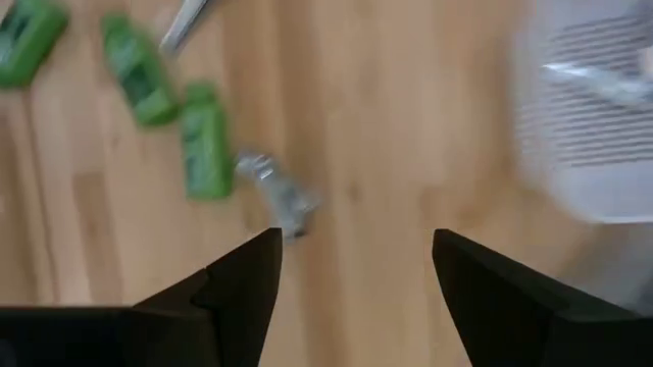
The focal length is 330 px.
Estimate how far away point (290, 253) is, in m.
0.29
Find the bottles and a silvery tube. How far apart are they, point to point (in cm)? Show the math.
Bottles: pixel (204, 143), depth ≈ 27.4 cm
Silvery tube: pixel (602, 83), depth ≈ 24.0 cm
Difference across the image ≈ 30.6 cm
Depth difference = 27.4 − 24.0 = 3.4 cm
Total distance = √(difference across the image² + depth difference²) = √(30.6² + 3.4²) = 30.8 cm
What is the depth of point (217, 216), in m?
0.30
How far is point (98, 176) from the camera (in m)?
0.32
